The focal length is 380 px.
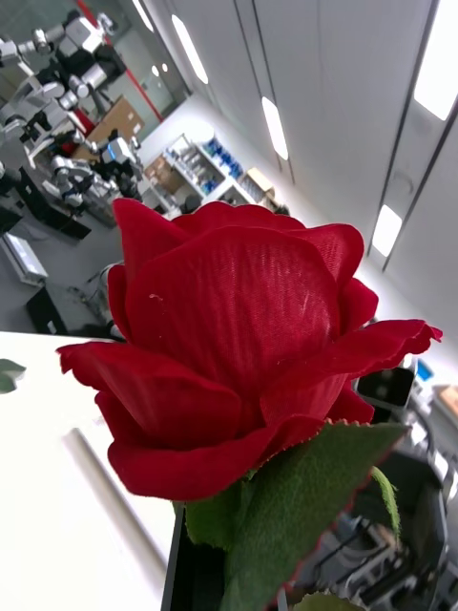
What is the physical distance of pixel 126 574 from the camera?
52.6 cm

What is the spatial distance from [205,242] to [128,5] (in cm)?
769.2

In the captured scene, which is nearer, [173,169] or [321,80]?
[321,80]

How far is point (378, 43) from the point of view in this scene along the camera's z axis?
8.275 feet

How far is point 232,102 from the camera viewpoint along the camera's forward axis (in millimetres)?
5707

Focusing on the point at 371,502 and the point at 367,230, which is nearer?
the point at 371,502

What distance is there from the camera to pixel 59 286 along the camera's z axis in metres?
2.413

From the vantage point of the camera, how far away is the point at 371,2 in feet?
7.676

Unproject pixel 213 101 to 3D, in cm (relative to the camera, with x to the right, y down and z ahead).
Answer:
(-23.0, -342.7, 623.8)

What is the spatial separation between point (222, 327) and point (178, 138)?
22.526ft

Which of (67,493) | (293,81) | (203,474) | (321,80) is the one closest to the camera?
(203,474)

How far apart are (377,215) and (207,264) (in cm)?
467.7

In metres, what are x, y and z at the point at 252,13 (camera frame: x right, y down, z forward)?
(0.245, -2.824, 3.574)

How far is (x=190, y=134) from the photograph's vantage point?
20.602 ft

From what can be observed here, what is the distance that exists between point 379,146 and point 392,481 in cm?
365.3

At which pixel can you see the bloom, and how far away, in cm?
[239, 334], 8.2 cm

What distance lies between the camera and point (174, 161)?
6.247 meters

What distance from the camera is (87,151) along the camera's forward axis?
4040 millimetres
